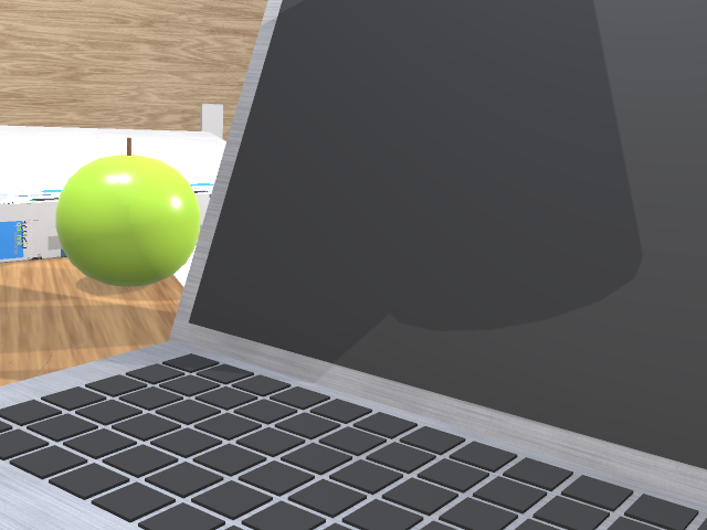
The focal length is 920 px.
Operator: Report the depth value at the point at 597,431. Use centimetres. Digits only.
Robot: 29.3
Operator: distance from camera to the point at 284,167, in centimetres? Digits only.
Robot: 38.9
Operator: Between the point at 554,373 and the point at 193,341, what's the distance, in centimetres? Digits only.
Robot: 16.2
